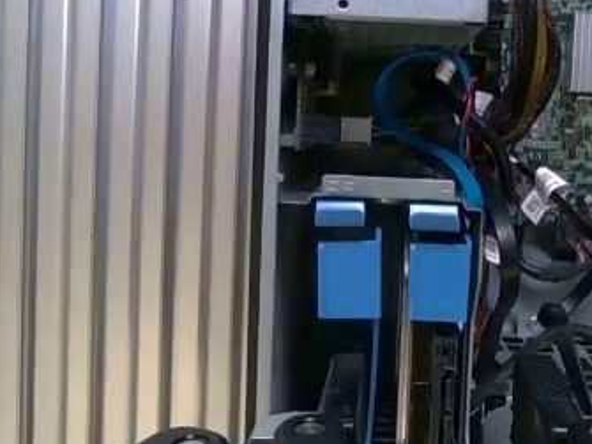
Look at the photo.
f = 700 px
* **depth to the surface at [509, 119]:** 291 mm
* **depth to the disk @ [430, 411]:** 243 mm
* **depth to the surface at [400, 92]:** 297 mm
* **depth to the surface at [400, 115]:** 298 mm
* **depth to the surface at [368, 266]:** 232 mm
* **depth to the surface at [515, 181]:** 287 mm
